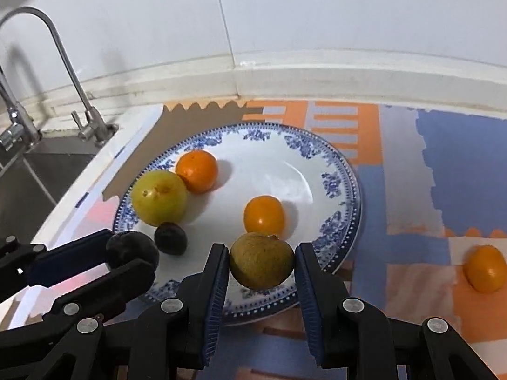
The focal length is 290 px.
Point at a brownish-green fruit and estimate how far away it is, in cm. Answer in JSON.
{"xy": [260, 262], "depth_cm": 11.0}
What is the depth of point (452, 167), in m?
0.234
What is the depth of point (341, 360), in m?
0.066
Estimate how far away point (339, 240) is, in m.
0.191
